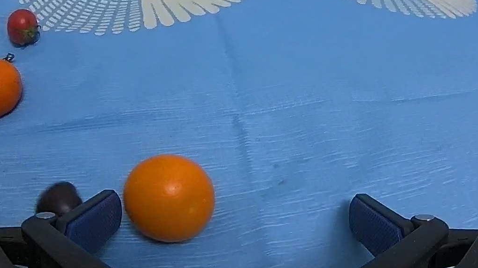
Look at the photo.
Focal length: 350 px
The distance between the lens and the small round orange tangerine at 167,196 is 13.2 cm.
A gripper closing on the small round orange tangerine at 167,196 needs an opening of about 3.8 cm.
